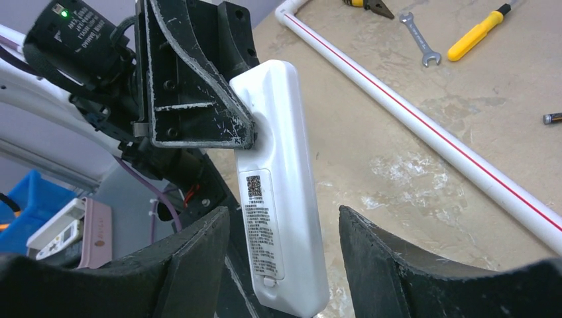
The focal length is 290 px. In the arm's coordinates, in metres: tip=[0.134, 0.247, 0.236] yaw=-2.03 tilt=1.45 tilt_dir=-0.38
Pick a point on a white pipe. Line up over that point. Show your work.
White pipe: at (539, 218)
Spot straight below the gripper: (282, 213)
Error right in the image ~ 0.146 m
Error up in the image ~ 0.038 m
Image right, in the arm's axes = (cos(yaw), sin(yaw)) = (cos(-2.03), sin(-2.03)) = (-0.443, -0.896)
Image up, in the arm's axes = (-sin(yaw), cos(yaw)) = (0.896, -0.443)
Move = error right * image right + error up * image up = 0.146 * (-0.443, -0.896) + 0.038 * (0.896, -0.443) = (-0.031, -0.148) m
Goal = tip + move = (0.134, 0.247) + (-0.031, -0.148) = (0.103, 0.099) m
Length of the move = sqrt((-0.031)**2 + (-0.148)**2) = 0.151 m
Already lined up (within 0.02 m)? 0.151 >= 0.02, so no
